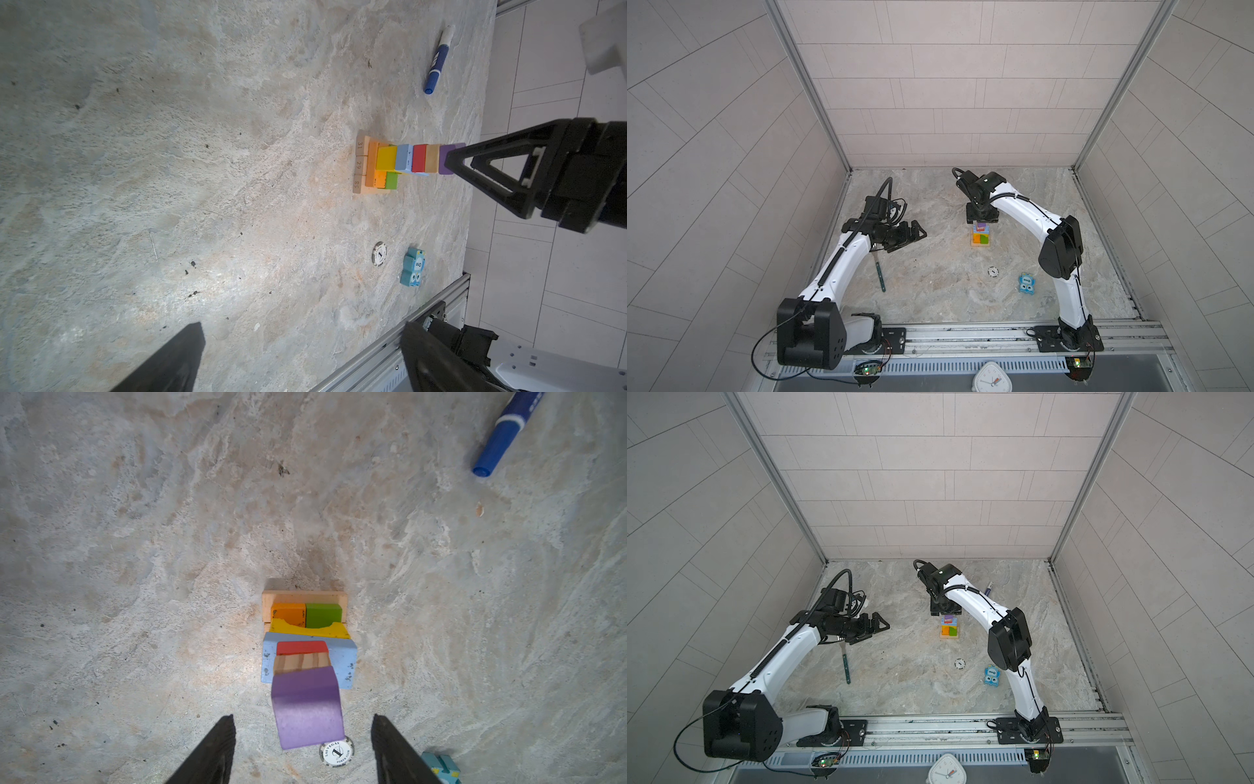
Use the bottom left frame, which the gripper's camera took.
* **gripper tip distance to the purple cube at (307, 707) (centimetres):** 0.9
